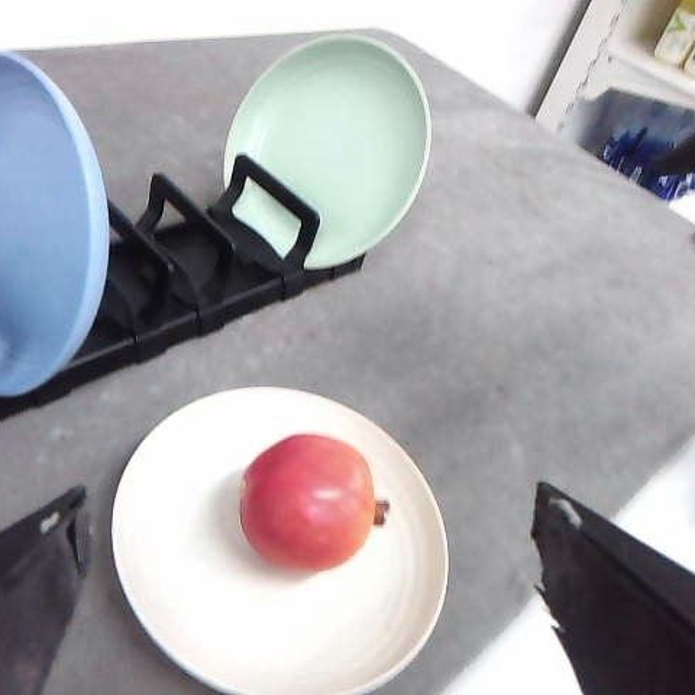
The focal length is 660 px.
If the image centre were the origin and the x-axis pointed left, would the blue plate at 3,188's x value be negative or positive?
Positive
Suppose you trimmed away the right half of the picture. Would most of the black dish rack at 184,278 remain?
Yes
